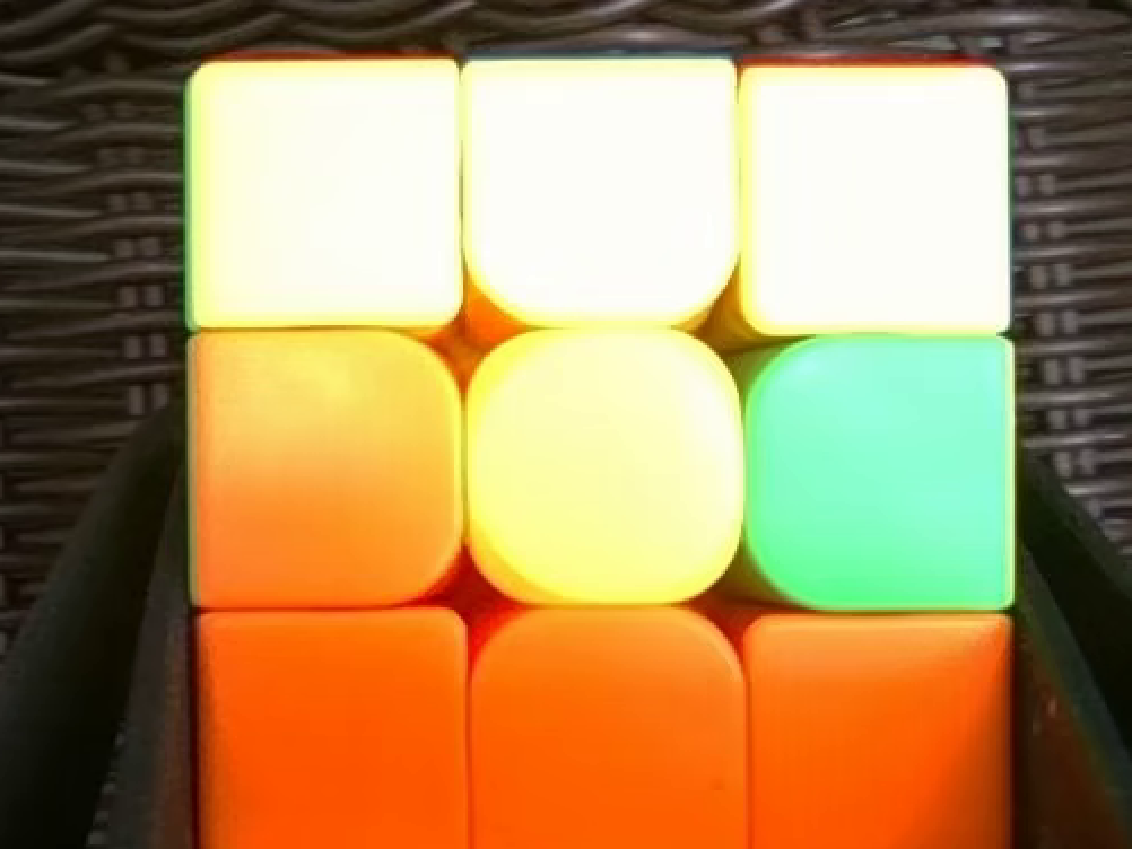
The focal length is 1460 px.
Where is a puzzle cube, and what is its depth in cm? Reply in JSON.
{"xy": [604, 475], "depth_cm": 10.7}
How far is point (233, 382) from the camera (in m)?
0.107
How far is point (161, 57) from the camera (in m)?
0.178
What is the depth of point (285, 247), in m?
0.108
